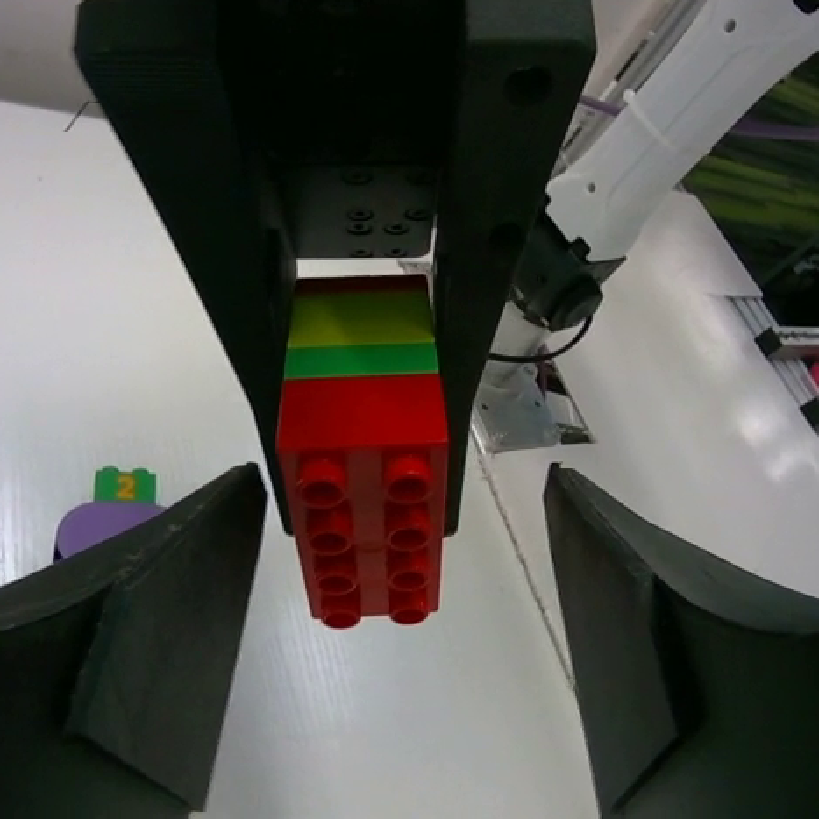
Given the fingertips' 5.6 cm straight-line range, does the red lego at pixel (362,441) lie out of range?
No.

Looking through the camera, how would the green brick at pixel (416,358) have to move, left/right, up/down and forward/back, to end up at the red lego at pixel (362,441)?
Left by 1.0 cm, down by 1.6 cm and back by 1.6 cm.

